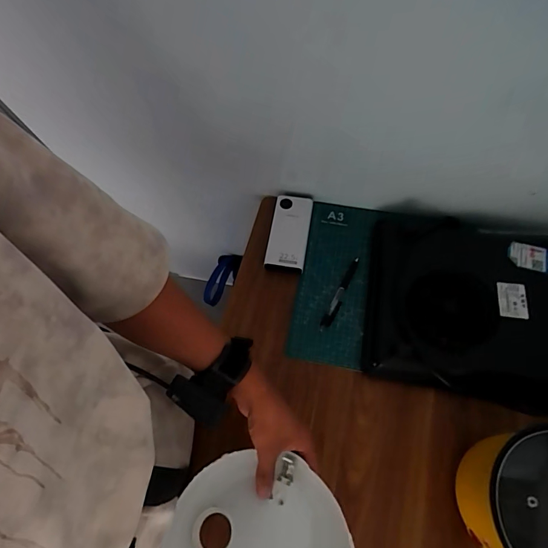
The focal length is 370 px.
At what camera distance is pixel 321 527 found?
0.400 metres

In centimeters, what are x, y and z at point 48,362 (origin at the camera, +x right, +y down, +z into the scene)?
(-15.2, 6.0, 25.2)

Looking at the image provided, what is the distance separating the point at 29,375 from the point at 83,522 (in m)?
0.116

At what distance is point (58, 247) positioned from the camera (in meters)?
0.267

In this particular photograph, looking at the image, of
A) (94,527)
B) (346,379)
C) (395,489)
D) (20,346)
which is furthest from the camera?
(346,379)

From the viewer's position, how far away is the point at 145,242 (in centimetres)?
34.7

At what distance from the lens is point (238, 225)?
39.85 inches

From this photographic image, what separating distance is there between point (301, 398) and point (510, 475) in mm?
284

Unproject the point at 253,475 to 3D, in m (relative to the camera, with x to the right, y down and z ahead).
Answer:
(-0.024, 0.242, 0.449)

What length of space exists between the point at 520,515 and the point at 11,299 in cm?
59.5

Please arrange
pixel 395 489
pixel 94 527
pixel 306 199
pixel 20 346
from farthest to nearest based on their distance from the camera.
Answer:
pixel 306 199 > pixel 395 489 > pixel 94 527 > pixel 20 346

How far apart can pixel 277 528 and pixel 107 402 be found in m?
0.258

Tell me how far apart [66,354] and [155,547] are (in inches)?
10.43

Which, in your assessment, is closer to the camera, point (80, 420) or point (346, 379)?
point (80, 420)

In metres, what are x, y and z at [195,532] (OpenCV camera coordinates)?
(-0.092, 0.305, 0.440)

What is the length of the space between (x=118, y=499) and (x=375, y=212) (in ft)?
1.950

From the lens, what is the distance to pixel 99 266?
308 mm

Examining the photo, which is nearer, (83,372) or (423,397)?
(83,372)

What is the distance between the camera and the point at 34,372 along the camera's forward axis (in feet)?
0.797

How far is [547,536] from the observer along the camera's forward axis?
1.482 ft

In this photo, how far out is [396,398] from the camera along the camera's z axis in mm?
557

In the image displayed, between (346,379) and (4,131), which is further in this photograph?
(346,379)

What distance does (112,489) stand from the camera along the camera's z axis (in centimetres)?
28.8
